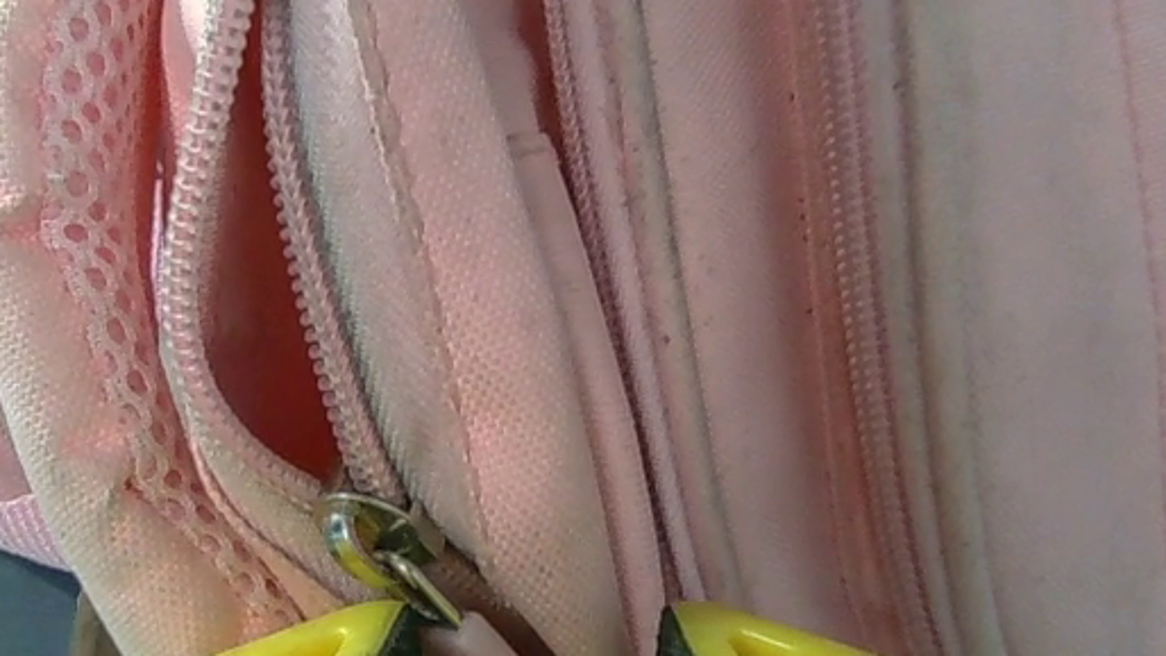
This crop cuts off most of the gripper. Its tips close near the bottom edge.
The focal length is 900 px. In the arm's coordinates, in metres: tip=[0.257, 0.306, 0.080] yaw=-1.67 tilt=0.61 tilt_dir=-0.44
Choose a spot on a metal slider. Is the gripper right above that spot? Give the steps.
Metal slider: at (386, 541)
Going straight down, the gripper lands at: (539, 648)
Offset right in the image ≈ -0.016 m
Offset up in the image ≈ 0.012 m
Image right, in the arm's axes = (cos(yaw), sin(yaw)) = (cos(-1.67), sin(-1.67)) = (-0.099, -0.995)
Image up, in the arm's axes = (-sin(yaw), cos(yaw)) = (0.995, -0.099)
Move = offset right × image right + offset up × image up = -0.016 × (-0.099, -0.995) + 0.012 × (0.995, -0.099) = (0.014, 0.015) m
Goal = tip + move = (0.257, 0.306) + (0.014, 0.015) = (0.271, 0.321) m
Length of the move = √(0.014² + 0.015²) = 0.021 m
Lined up (within 0.02 m)? 0.021 ≥ 0.02, so no
